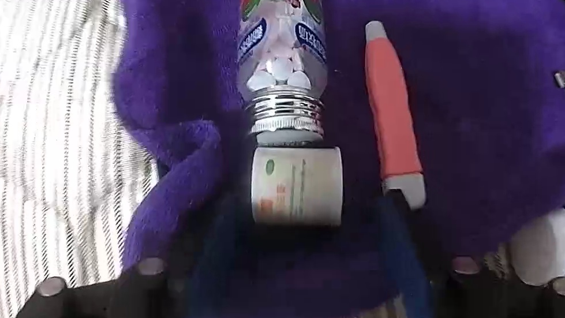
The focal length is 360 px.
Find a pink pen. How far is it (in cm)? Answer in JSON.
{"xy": [401, 169], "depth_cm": 13.6}
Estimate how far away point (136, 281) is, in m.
0.07
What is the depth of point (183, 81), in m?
0.13
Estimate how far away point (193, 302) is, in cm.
6.8
